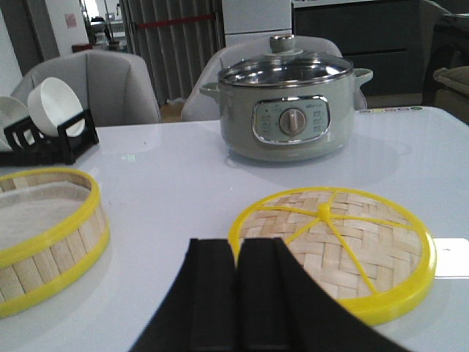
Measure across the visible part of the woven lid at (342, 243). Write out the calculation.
Real size ~ 21.3 cm
Opposite edges: (260, 201), (429, 288)
Size in the image = sqrt((429 - 260)**2 + (288 - 201)**2) = 190 px
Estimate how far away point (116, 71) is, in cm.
101.1
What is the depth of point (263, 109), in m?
0.563
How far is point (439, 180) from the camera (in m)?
0.529
